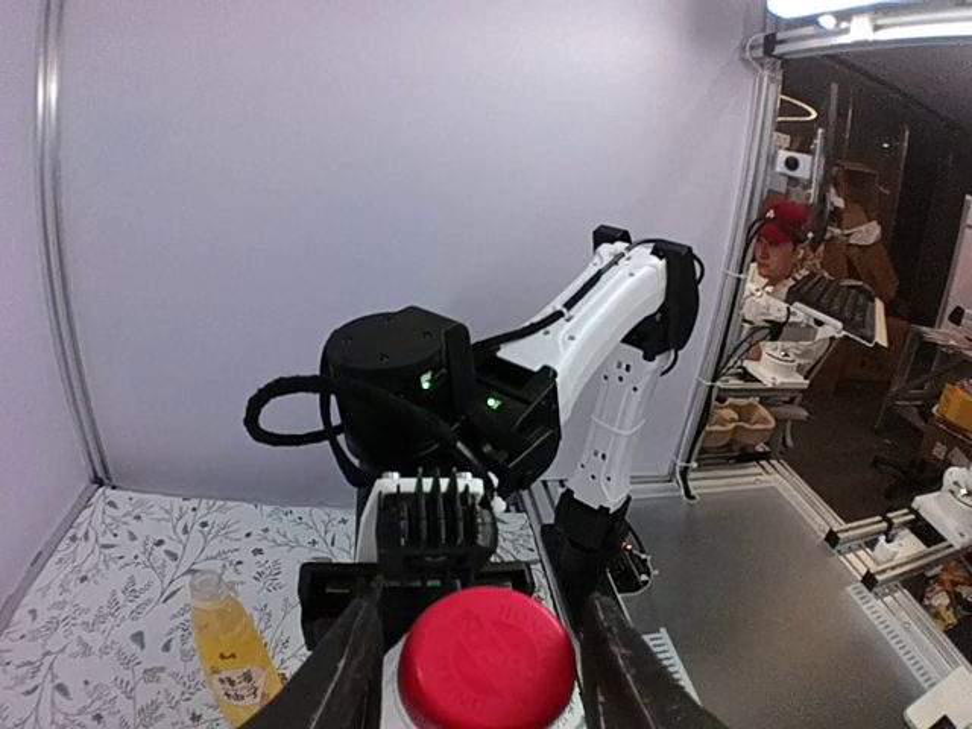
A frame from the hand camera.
If you listed the objects in the order a Hebrew reader scans a line, which comes last, the yellow-liquid bottle at column 237, row 667 or the red cap at column 488, row 656? the yellow-liquid bottle
To swap the yellow-liquid bottle at column 237, row 667 and the red cap at column 488, row 656, which way should someone at the camera slide the yellow-liquid bottle at column 237, row 667, right or left? right
If depth keying removed only the more distant of the yellow-liquid bottle at column 237, row 667 and the red cap at column 488, row 656, would the red cap at column 488, row 656 stay in the picture? yes
